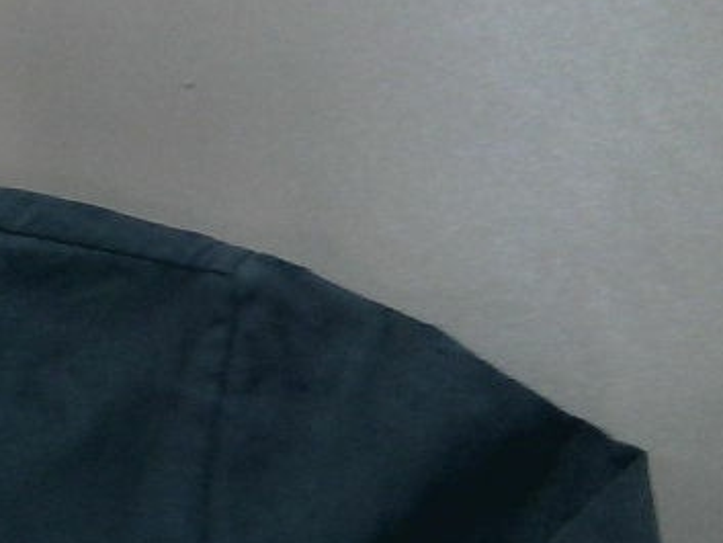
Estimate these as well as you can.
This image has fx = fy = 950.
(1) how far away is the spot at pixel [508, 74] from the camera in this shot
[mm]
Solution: 277 mm
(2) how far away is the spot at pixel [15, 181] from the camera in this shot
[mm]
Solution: 281 mm
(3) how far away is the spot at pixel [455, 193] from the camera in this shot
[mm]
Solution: 265 mm
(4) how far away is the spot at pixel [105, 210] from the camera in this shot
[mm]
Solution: 271 mm
